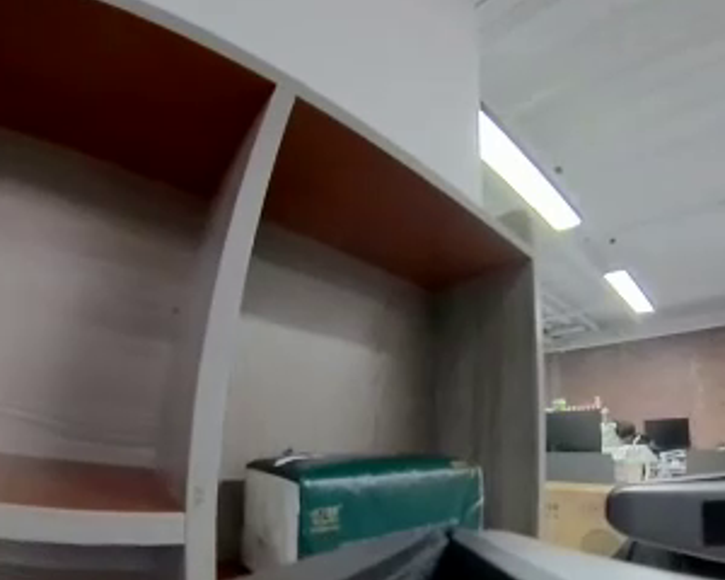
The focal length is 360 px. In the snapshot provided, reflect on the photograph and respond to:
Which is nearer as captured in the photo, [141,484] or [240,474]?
[141,484]

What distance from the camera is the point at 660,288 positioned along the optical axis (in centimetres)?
330.4

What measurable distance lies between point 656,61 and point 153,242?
2307 millimetres

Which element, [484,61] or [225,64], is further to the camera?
[484,61]

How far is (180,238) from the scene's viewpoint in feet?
0.906

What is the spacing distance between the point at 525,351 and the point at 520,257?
0.090 metres

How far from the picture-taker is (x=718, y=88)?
1357 millimetres

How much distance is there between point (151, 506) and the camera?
0.373 ft

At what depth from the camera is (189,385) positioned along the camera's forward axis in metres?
0.144

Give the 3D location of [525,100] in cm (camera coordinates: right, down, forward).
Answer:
(87.5, -111.8, 188.0)

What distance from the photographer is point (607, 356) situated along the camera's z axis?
4.000 meters

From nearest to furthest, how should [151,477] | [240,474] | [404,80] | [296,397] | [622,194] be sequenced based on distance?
[151,477], [240,474], [296,397], [404,80], [622,194]

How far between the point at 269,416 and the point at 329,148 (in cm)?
19.7

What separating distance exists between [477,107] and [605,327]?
15.276ft

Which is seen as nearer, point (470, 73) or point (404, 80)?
point (404, 80)

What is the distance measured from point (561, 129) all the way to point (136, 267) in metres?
2.412

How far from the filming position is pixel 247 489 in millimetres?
216

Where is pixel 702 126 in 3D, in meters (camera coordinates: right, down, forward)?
(1.984, -1.124, 1.608)

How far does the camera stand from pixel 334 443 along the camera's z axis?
0.296m

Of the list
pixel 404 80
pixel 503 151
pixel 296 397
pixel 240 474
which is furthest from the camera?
pixel 503 151

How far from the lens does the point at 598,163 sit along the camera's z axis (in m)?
2.136

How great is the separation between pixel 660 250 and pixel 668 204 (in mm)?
705

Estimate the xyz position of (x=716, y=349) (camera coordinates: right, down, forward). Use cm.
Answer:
(415.1, 53.2, 304.4)
